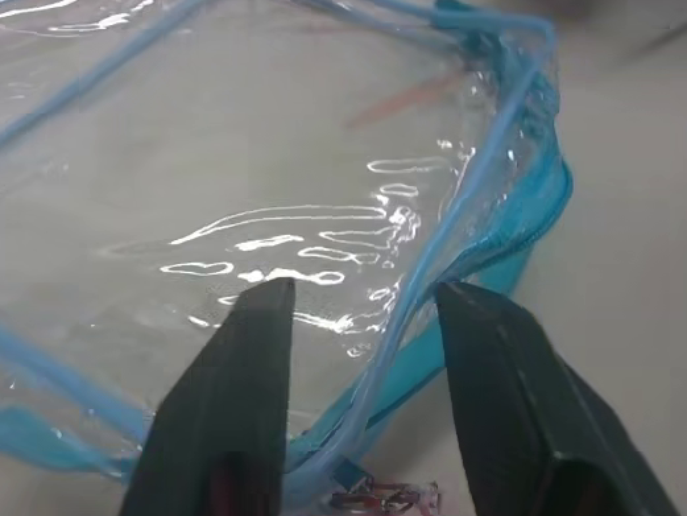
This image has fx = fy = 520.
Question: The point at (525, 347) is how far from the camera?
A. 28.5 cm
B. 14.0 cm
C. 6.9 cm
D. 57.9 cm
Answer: C. 6.9 cm

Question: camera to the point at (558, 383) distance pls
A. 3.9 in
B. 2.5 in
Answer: B. 2.5 in

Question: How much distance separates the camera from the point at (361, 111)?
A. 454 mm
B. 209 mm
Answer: B. 209 mm

